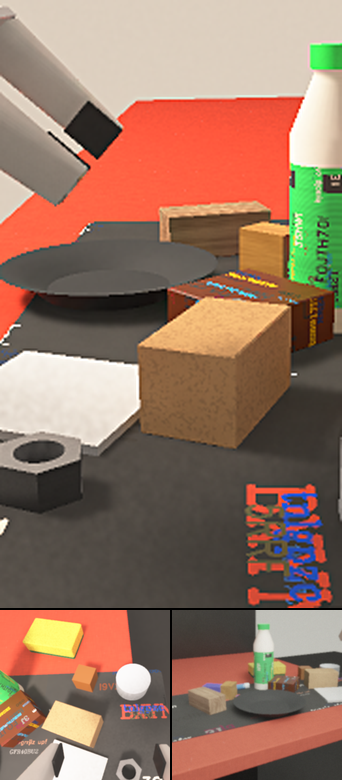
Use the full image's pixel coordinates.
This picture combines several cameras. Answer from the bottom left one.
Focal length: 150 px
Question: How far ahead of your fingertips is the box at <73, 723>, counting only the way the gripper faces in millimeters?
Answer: 87 mm

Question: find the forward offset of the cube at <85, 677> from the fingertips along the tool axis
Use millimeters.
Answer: 153 mm

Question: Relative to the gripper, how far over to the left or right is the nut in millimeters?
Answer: 38 mm right

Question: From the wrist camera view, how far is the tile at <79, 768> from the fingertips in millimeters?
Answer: 132 mm

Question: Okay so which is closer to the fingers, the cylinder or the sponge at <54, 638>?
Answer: The cylinder

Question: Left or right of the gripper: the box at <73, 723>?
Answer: Left

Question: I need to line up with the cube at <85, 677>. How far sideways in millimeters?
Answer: 40 mm left

